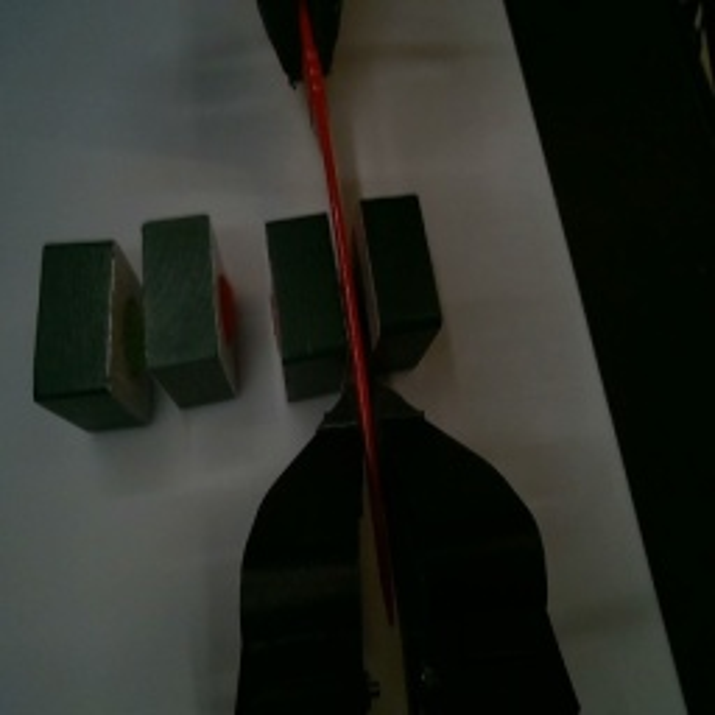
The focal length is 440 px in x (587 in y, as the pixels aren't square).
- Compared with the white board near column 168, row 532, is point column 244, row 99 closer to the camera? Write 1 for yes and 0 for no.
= 0
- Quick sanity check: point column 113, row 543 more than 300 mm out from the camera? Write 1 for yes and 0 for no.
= 0
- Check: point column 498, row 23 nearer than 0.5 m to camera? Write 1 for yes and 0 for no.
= 1
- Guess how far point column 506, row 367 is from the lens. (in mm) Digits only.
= 170
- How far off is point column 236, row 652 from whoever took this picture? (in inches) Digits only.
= 5.5
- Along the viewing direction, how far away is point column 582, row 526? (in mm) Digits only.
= 162
